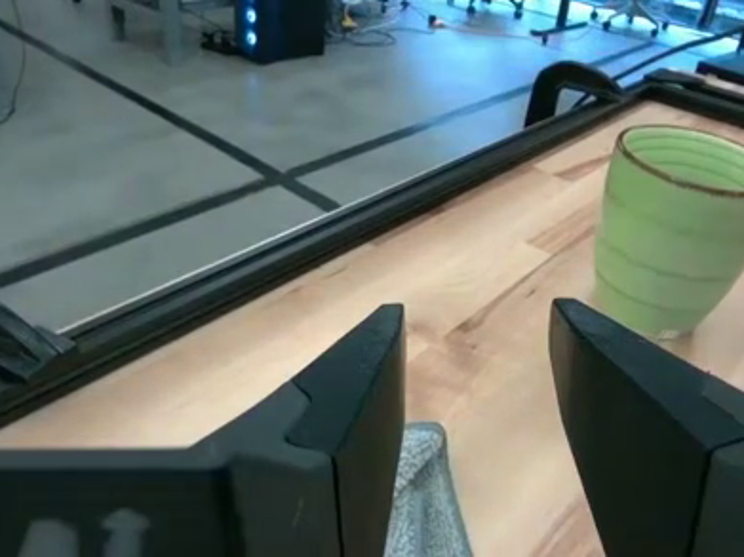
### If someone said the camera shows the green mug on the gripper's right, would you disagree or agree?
Agree

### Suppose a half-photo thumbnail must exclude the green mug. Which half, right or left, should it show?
Left

